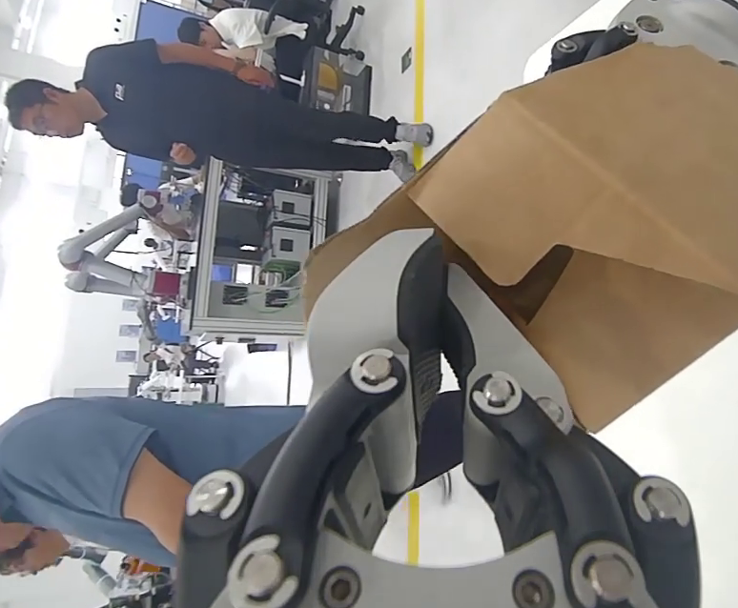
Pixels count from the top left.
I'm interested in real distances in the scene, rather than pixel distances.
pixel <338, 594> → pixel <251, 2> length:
440 cm
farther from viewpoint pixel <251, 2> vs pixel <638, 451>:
pixel <251, 2>
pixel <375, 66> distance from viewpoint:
295 cm
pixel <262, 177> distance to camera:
339 cm
